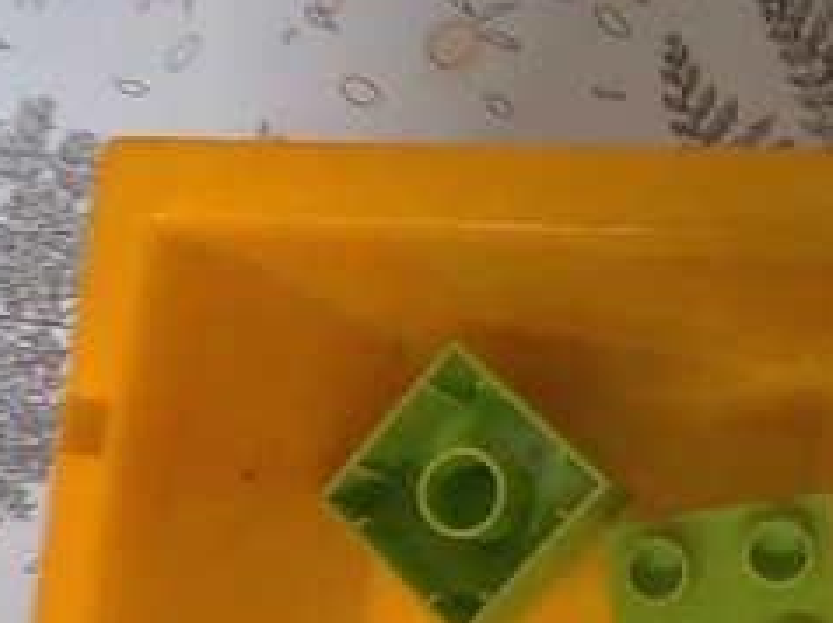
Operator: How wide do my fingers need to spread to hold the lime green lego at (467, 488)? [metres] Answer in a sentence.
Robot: The lime green lego at (467, 488) measures 0.033 m across.
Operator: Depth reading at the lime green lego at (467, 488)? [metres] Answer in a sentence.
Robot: The estimated depth of the lime green lego at (467, 488) from the camera is 0.199 m.
